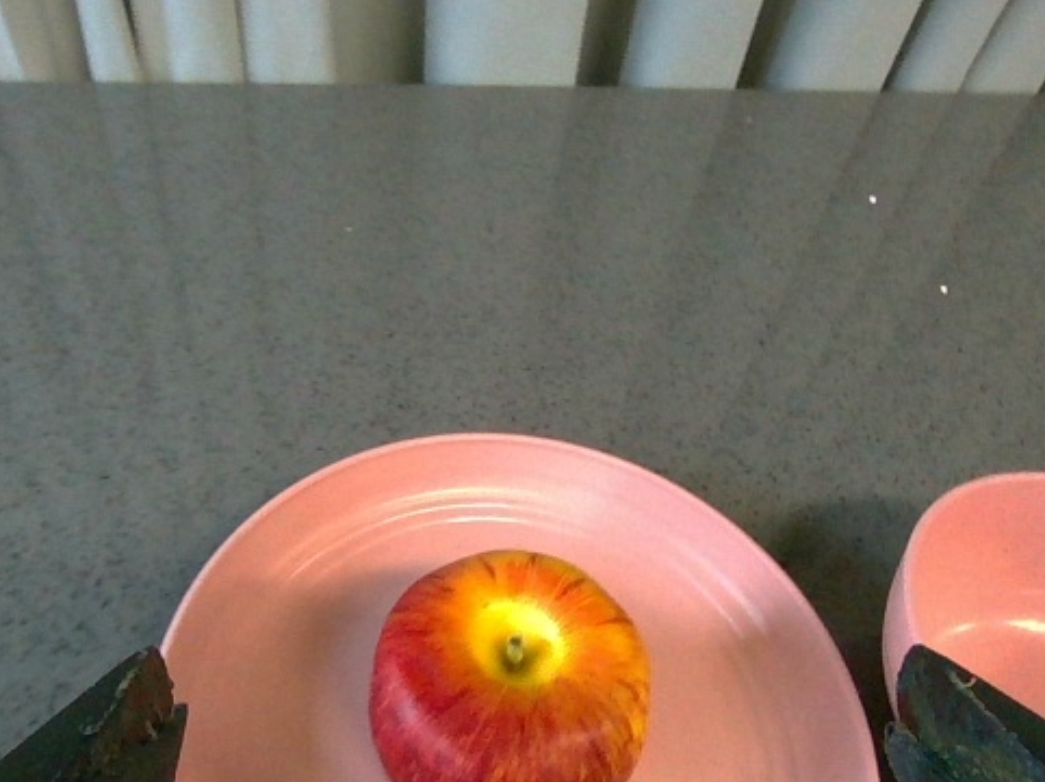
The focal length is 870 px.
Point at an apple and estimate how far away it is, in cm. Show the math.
Position in the image: (512, 670)
Edge pixels: (369, 700), (649, 700)
Size in the image = 649 - 369 = 280 px
Actual size ≈ 6.4 cm
Depth = focal length × actual size / size in the image = 870 × 6.4 / 280 = 19.9 cm
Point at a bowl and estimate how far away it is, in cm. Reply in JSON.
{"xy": [1017, 564], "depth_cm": 27.8}
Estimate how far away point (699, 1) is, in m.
0.515
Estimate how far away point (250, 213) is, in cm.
42.5
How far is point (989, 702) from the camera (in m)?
0.086
